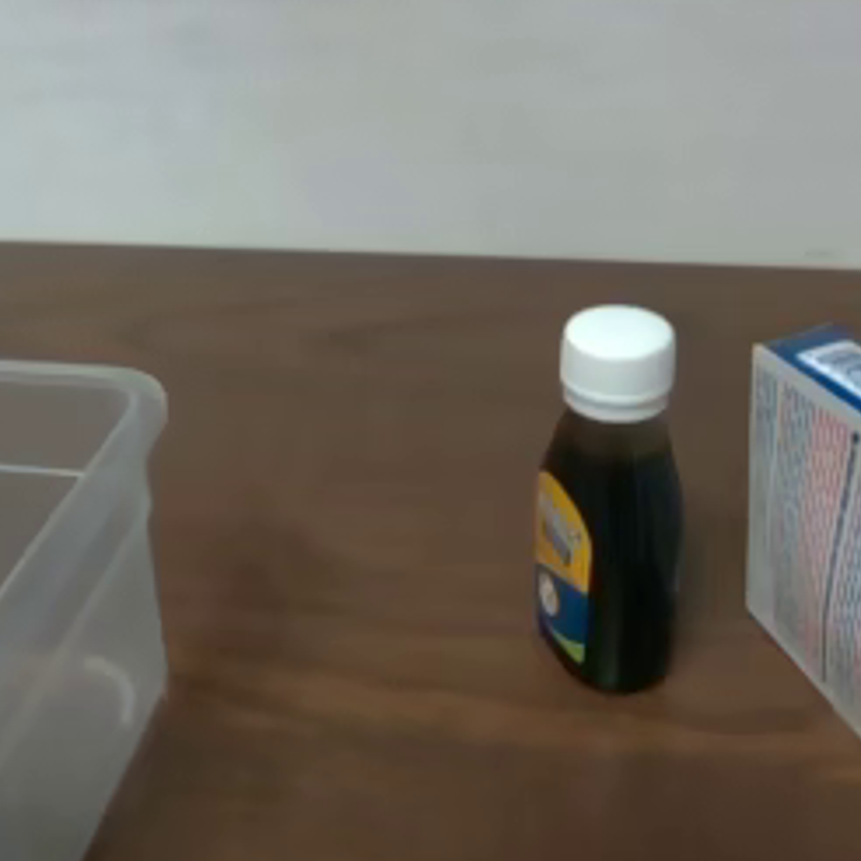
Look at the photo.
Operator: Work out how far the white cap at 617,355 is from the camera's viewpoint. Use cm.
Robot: 29
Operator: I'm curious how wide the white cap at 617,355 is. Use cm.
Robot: 3
